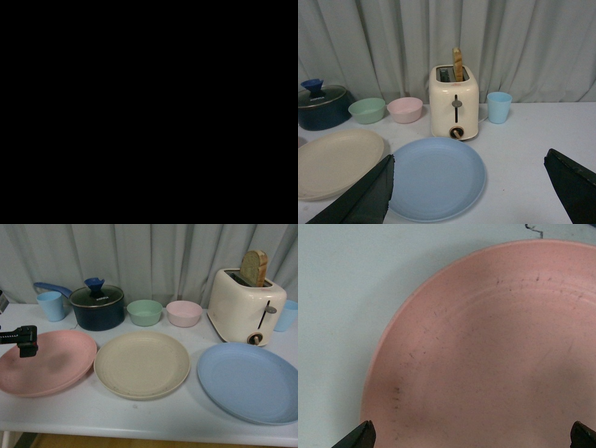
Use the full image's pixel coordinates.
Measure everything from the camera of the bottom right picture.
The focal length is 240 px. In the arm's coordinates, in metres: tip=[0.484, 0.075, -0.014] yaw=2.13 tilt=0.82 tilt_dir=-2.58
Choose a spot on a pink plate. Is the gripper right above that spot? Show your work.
Pink plate: at (506, 381)
Going straight down, the gripper lands at: (457, 431)
Error right in the image ≈ 0.033 m
Error up in the image ≈ 0.034 m
Image right, in the arm's axes = (cos(yaw), sin(yaw)) = (cos(2.13), sin(2.13)) = (-0.531, 0.848)
Image up, in the arm's axes = (-sin(yaw), cos(yaw)) = (-0.848, -0.531)
Move = error right × image right + error up × image up = 0.033 × (-0.531, 0.848) + 0.034 × (-0.848, -0.531) = (-0.046, 0.010) m
New position = tip + move = (0.484, 0.075) + (-0.046, 0.010) = (0.438, 0.085) m
Length of the move = √((-0.046)² + 0.010²) = 0.047 m
Lined up (within 0.02 m)? 0.047 ≥ 0.02, so no
